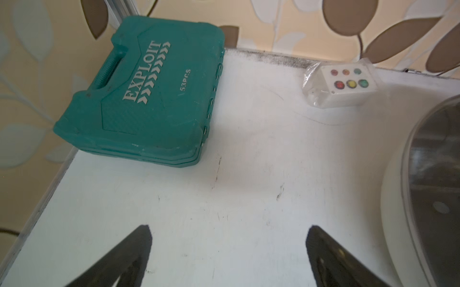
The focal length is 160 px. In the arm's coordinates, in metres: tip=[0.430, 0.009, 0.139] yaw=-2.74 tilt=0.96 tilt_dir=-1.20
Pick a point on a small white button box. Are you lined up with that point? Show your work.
Small white button box: at (343, 84)
Where the gripper would land, going straight down: (225, 233)
Error right in the image ≈ 0.192 m
Error up in the image ≈ 0.203 m
Image right, in the arm's axes = (cos(yaw), sin(yaw)) = (cos(-2.74), sin(-2.74)) = (-0.920, -0.391)
Image up, in the arm's axes = (-sin(yaw), cos(yaw)) = (0.391, -0.920)
Move = error right × image right + error up × image up = 0.192 × (-0.920, -0.391) + 0.203 × (0.391, -0.920) = (-0.097, -0.262) m
Target = tip + move = (0.430, 0.009) + (-0.097, -0.262) = (0.333, -0.253) m
Distance to move = √((-0.097)² + (-0.262)²) = 0.279 m
Lined up (within 0.02 m)? 0.279 ≥ 0.02, so no
